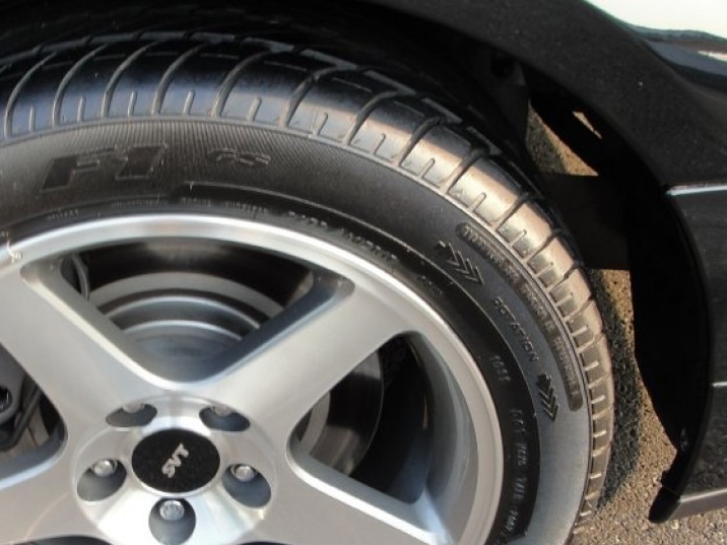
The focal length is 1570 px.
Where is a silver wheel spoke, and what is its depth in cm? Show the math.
Position in the image: (303, 357)
Endpoints: (233, 407), (378, 301)
Size in pixels = √((378 - 233)² + (407 - 301)²) = 180 px
True size ≈ 13.1 cm
Depth = focal length × true size / size in pixels = 1570 × 13.1 / 180 = 114.3 cm
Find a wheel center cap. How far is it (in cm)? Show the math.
Position in the image: (175, 461)
Endpoints: (131, 460), (220, 462)
Size in pixels = √((220 - 131)² + (462 - 460)²) = 89 px
True size ≈ 6.8 cm
Depth = focal length × true size / size in pixels = 1570 × 6.8 / 89 = 120.0 cm
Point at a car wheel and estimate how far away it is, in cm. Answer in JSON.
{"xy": [170, 387], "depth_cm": 114.7}
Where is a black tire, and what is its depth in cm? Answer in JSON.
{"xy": [213, 167], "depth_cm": 107.0}
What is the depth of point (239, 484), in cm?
123.2
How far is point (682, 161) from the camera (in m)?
1.083
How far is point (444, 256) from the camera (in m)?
1.094
